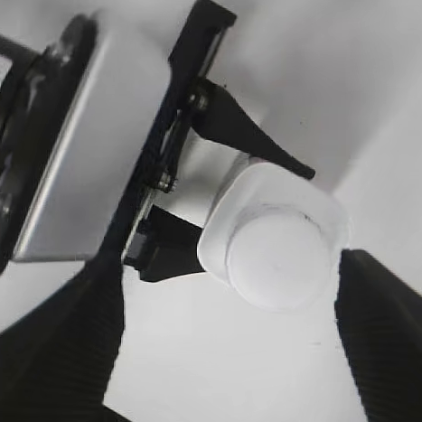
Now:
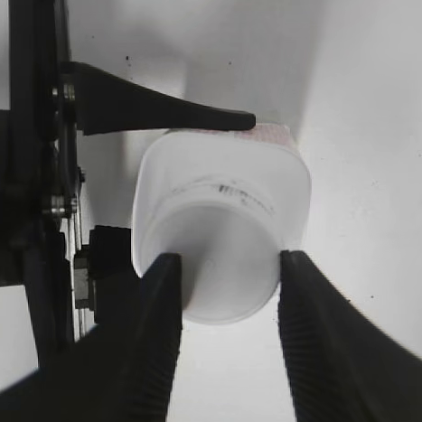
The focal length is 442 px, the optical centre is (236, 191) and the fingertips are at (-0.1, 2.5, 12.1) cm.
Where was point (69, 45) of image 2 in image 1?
[210, 67]
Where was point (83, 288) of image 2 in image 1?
[137, 250]
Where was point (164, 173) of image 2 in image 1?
[256, 189]
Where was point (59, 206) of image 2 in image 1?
[165, 182]
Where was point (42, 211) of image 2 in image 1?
[152, 180]
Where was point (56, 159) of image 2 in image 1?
[163, 145]
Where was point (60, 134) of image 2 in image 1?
[172, 127]
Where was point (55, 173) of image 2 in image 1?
[162, 155]
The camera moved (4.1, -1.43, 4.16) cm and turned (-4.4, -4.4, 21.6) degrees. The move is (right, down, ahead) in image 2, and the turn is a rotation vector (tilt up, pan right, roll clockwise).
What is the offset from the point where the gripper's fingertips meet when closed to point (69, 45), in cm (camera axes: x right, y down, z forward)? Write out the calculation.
Match in image 1: (210, 67)
Lens distortion: small
With the camera's turn undone = (210, 67) rotated by (4.4, 4.4, -21.6) degrees = (192, 44)
Disparity in x = 192 - 69 = 123 px
Pixels from centre = 192 - 236 = -44 px
Depth = (focal length * move right - pixels from centre * move ahead) / disparity = (442 * 4.1 - (-44) * 4.16) / 123 = (1812.2 - (-183.04)) / 123 = 1995.24 / 123 = 16.2 cm
Right of the camera = (x - centre x) * depth / focal length = (69 - 236) * 16.2 / 442 = -6.1 cm
Down from the camera = (y - centre y) * depth / focal length = (45 - 191) * 16.2 / 442 = -5.4 cm
Offset = (right, down, depth) - fingertips = (-6.1, -5.4, 16.2) - (-0.1, 2.5, 12.1) = (-6.0, -7.9, 4.1) cm
Between the fingers? no
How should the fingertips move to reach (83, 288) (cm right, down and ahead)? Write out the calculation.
Match in image 1: (137, 250)
Lens distortion: small
With the camera's turn undone = (137, 250) rotated by (4.4, 4.4, -21.6) degrees = (194, 241)
Disparity in x = 194 - 83 = 111 px
Pixels from centre = 194 - 236 = -42 px
Depth = (focal length * move right - pixels from centre * move ahead) / disparity = (442 * 4.1 - (-42) * 4.16) / 111 = (1812.2 - (-174.72)) / 111 = 1986.92 / 111 = 17.9 cm
Right of the camera = (x - centre x) * depth / focal length = (83 - 236) * 17.9 / 442 = -6.2 cm
Down from the camera = (y - centre y) * depth / focal length = (288 - 191) * 17.9 / 442 = 3.9 cm
Offset = (right, down, depth) - fingertips = (-6.2, 3.9, 17.9) - (-0.1, 2.5, 12.1) = (-6.1, 1.4, 5.8) cm
Between the fingers? no
